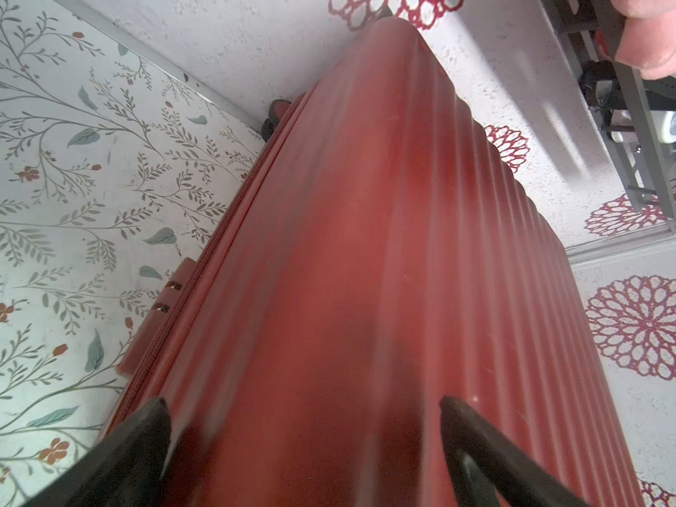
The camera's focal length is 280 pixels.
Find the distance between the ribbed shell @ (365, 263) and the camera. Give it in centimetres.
That's 12.5 centimetres.
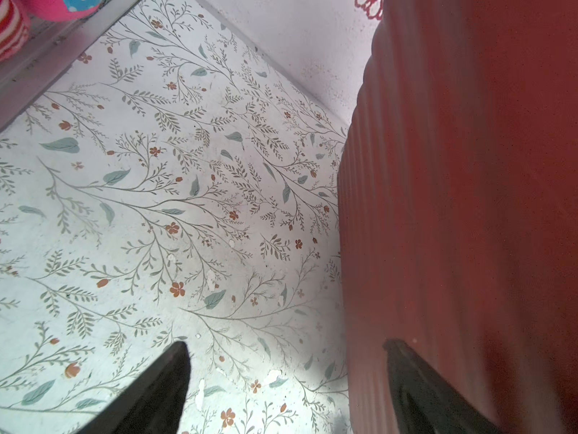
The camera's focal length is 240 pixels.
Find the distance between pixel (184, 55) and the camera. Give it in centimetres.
That's 41.0 centimetres.
